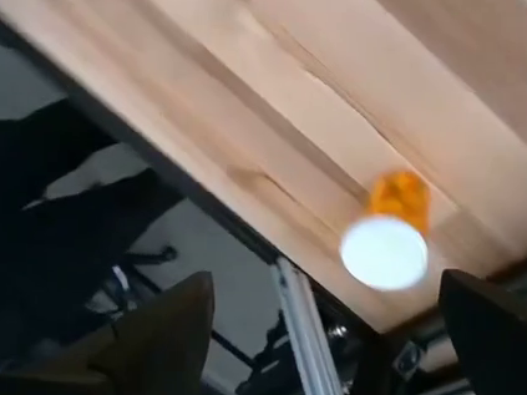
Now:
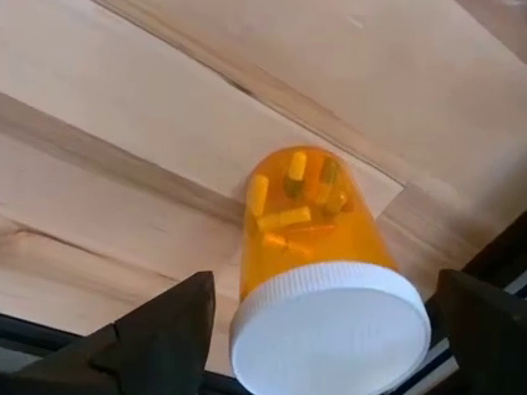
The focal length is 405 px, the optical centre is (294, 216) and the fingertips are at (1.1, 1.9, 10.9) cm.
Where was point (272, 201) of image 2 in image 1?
[384, 194]
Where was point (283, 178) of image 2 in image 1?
[393, 185]
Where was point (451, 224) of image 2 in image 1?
[487, 240]
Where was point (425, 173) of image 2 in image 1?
[475, 206]
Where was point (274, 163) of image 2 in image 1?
[389, 175]
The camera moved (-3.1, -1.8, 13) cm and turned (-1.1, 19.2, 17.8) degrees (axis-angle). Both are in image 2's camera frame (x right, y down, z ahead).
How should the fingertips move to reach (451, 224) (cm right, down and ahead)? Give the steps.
Same point in image 1: (487, 240)
Lens distortion: small
Without the rotation = (487, 240) rotated by (1.1, -19.2, -17.8) degrees = (338, 196)
Parallax in x = 338 - 451 = -113 px
Pixels from centre = 338 - 294 = 44 px
Depth = (focal length × move right - pixels from centre × move ahead) / parallax = (405 × (-3.1) - 44 × 13) / (-113) = (-1255.5 - 572) / (-113) = -1827.5 / (-113) = 16.2 cm
Right of the camera = (x - centre x) × depth / focal length = (451 - 294) × 16.2 / 405 = 6.3 cm
Down from the camera = (y - centre y) × depth / focal length = (224 - 216) × 16.2 / 405 = 0.3 cm
Offset = (right, down, depth) - fingertips = (6.3, 0.3, 16.2) - (1.1, 1.9, 10.9) = (5.2, -1.6, 5.3) cm
If I closed now, would that point be between the fingertips? no
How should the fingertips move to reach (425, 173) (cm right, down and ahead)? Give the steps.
Same point in image 1: (475, 206)
Lens distortion: small
Without the rotation = (475, 206) rotated by (1.1, -19.2, -17.8) degrees = (319, 169)
Parallax in x = 319 - 425 = -106 px
Pixels from centre = 319 - 294 = 25 px
Depth = (focal length × move right - pixels from centre × move ahead) / parallax = (405 × (-3.1) - 25 × 13) / (-106) = (-1255.5 - 325) / (-106) = -1580.5 / (-106) = 14.9 cm
Right of the camera = (x - centre x) × depth / focal length = (425 - 294) × 14.9 / 405 = 4.8 cm
Down from the camera = (y - centre y) × depth / focal length = (173 - 216) × 14.9 / 405 = -1.6 cm
Offset = (right, down, depth) - fingertips = (4.8, -1.6, 14.9) - (1.1, 1.9, 10.9) = (3.7, -3.5, 4.0) cm
If I closed now, would that point be between the fingertips? no
